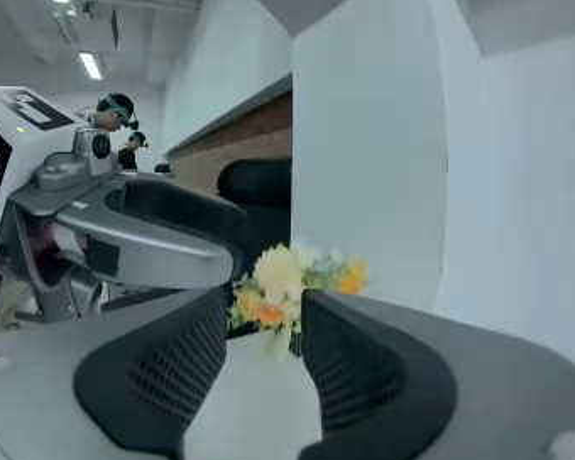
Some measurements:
1. By what amount is the point at column 49, row 93 deeper than the point at column 447, row 200?
about 309.2 centimeters
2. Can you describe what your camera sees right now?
I see my gripper's two dark fingers in front of a bunch of flowers, with pale walls, grey robotic equipment on the left and people wearing headgear in the background.
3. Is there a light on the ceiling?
Yes, at the upper left.
4. Give me the range from the camera to the flowers at column 286, row 290.
about 34.3 centimeters
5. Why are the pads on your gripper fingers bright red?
They aren't red; they're black.
6. Looking at this photo, is the point at column 235, row 315 farther from the camera than the point at column 303, row 212?
nope
7. Judging from the image, how far is the point at column 202, row 61 from the point at column 303, row 212?
about 185.8 centimeters
